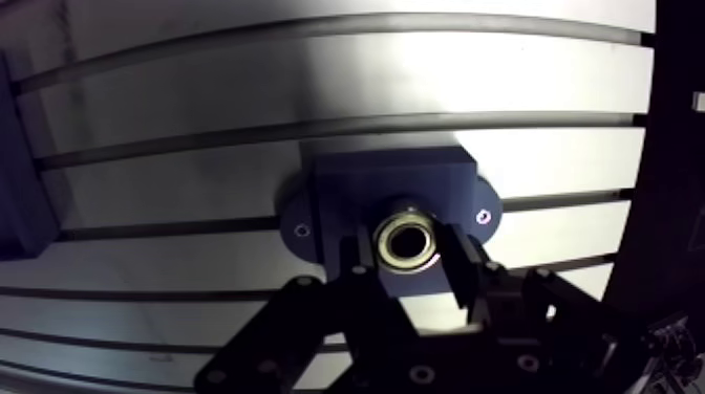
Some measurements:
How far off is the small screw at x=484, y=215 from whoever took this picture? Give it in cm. 20.6
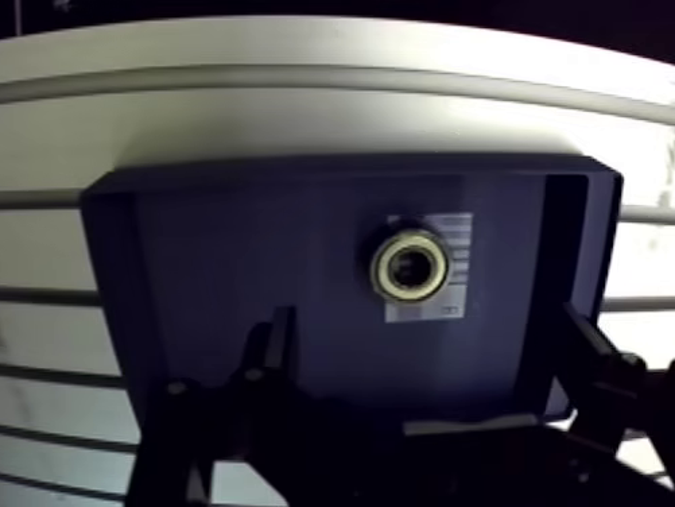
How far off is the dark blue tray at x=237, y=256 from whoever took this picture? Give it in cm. 21.5
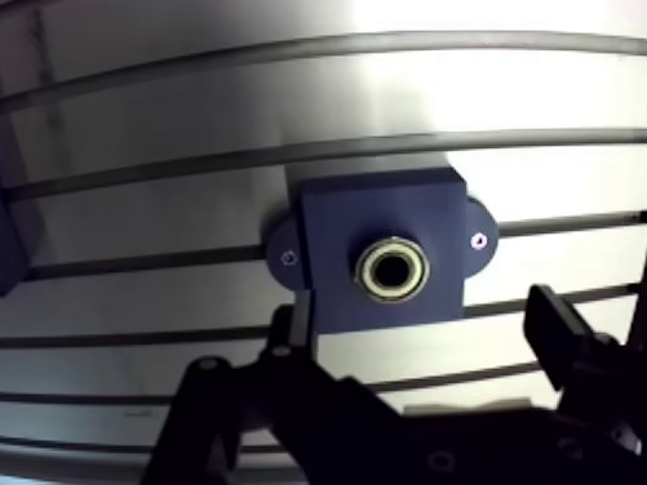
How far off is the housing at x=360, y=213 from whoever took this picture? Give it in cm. 22.1
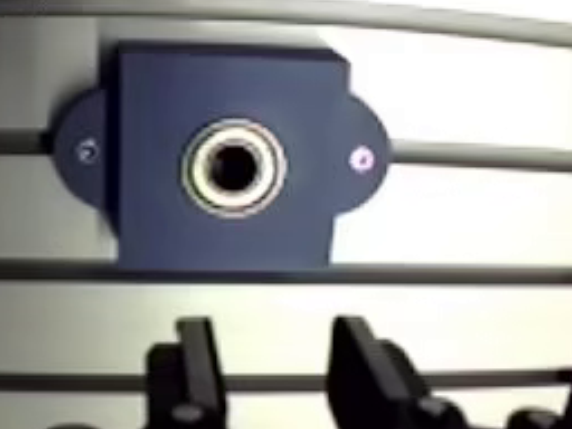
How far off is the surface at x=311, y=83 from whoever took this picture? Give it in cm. 27.8
